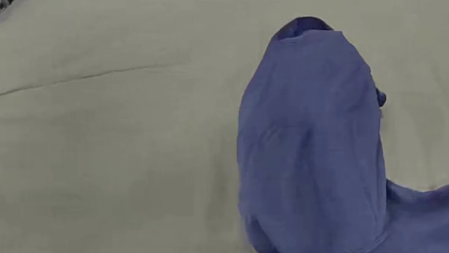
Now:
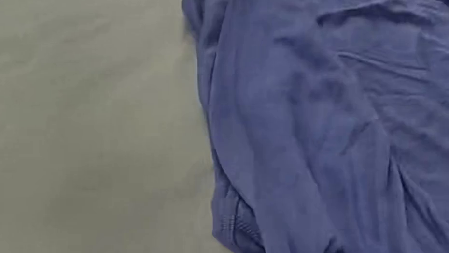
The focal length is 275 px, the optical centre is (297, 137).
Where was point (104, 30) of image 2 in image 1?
[97, 241]
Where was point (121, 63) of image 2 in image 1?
out of view
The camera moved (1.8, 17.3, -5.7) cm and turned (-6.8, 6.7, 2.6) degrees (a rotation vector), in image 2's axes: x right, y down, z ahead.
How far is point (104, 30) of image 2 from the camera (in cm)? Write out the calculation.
In image 1: (97, 241)
Lens distortion: too large to triangulate
Depth by eye: about 21.3 cm
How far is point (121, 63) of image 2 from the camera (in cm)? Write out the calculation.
In image 1: out of view, so can't triangulate
Depth by eye: about 19.5 cm
